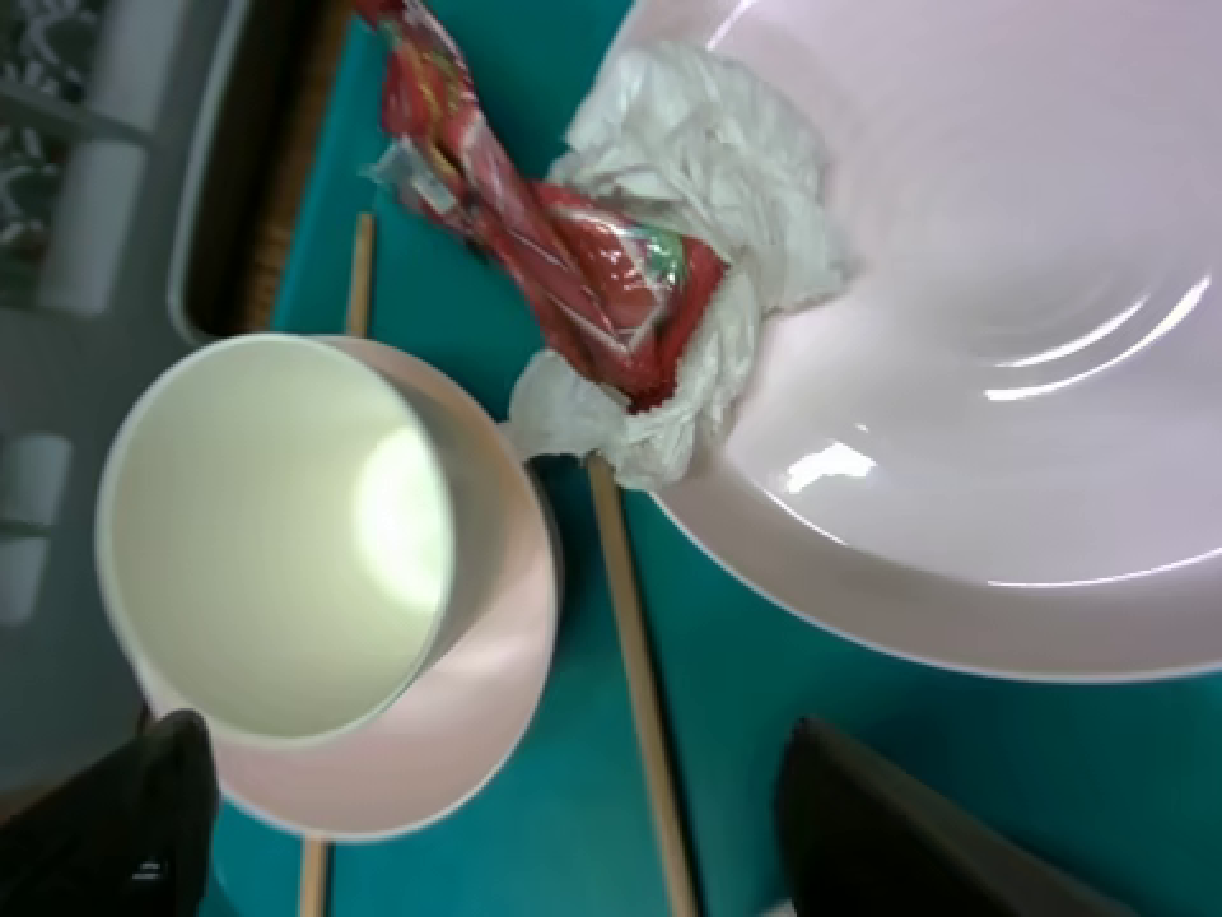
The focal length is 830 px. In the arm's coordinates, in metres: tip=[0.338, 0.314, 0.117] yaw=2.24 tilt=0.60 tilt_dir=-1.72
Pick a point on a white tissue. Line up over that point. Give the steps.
White tissue: at (719, 154)
Going straight down, the gripper lands at: (704, 594)
Gap right in the image ≈ 0.010 m
Gap up in the image ≈ 0.098 m
Image right, in the arm's axes = (cos(yaw), sin(yaw)) = (cos(2.24), sin(2.24)) = (-0.620, 0.784)
Image up, in the arm's axes = (-sin(yaw), cos(yaw)) = (-0.784, -0.620)
Move = gap right · image right + gap up · image up = 0.010 · (-0.620, 0.784) + 0.098 · (-0.784, -0.620) = (-0.083, -0.053) m
Goal = tip + move = (0.338, 0.314) + (-0.083, -0.053) = (0.255, 0.261) m
Length of the move = √((-0.083)² + (-0.053)²) = 0.098 m
Lined up to begin with (within 0.02 m)? 0.098 ≥ 0.02, so no
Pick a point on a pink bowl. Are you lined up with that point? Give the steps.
Pink bowl: at (477, 714)
Going straight down, the gripper lands at: (704, 594)
Gap right in the image ≈ -0.051 m
Gap up in the image ≈ -0.030 m
Image right, in the arm's axes = (cos(yaw), sin(yaw)) = (cos(2.24), sin(2.24)) = (-0.620, 0.784)
Image up, in the arm's axes = (-sin(yaw), cos(yaw)) = (-0.784, -0.620)
Move = gap right · image right + gap up · image up = -0.051 · (-0.620, 0.784) + (-0.030) · (-0.784, -0.620) = (0.055, -0.021) m
Goal = tip + move = (0.338, 0.314) + (0.055, -0.021) = (0.393, 0.293) m
Length of the move = √(0.055² + (-0.021)²) = 0.059 m
Lined up (within 0.02 m)? 0.059 ≥ 0.02, so no
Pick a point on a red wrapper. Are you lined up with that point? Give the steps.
Red wrapper: at (538, 217)
Going straight down, the gripper lands at: (704, 594)
Gap right in the image ≈ -0.025 m
Gap up in the image ≈ 0.085 m
Image right, in the arm's axes = (cos(yaw), sin(yaw)) = (cos(2.24), sin(2.24)) = (-0.620, 0.784)
Image up, in the arm's axes = (-sin(yaw), cos(yaw)) = (-0.784, -0.620)
Move = gap right · image right + gap up · image up = -0.025 · (-0.620, 0.784) + 0.085 · (-0.784, -0.620) = (-0.051, -0.072) m
Goal = tip + move = (0.338, 0.314) + (-0.051, -0.072) = (0.287, 0.242) m
Length of the move = √((-0.051)² + (-0.072)²) = 0.088 m
Lined up (within 0.02 m)? 0.088 ≥ 0.02, so no
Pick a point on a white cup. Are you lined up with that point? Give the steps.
White cup: at (276, 533)
Going straight down, the gripper lands at: (704, 594)
Gap right in the image ≈ -0.096 m
Gap up in the image ≈ 0.014 m
Image right, in the arm's axes = (cos(yaw), sin(yaw)) = (cos(2.24), sin(2.24)) = (-0.620, 0.784)
Image up, in the arm's axes = (-sin(yaw), cos(yaw)) = (-0.784, -0.620)
Move = gap right · image right + gap up · image up = -0.096 · (-0.620, 0.784) + 0.014 · (-0.784, -0.620) = (0.049, -0.084) m
Goal = tip + move = (0.338, 0.314) + (0.049, -0.084) = (0.387, 0.230) m
Length of the move = √(0.049² + (-0.084)²) = 0.097 m
Lined up (within 0.02 m)? 0.097 ≥ 0.02, so no
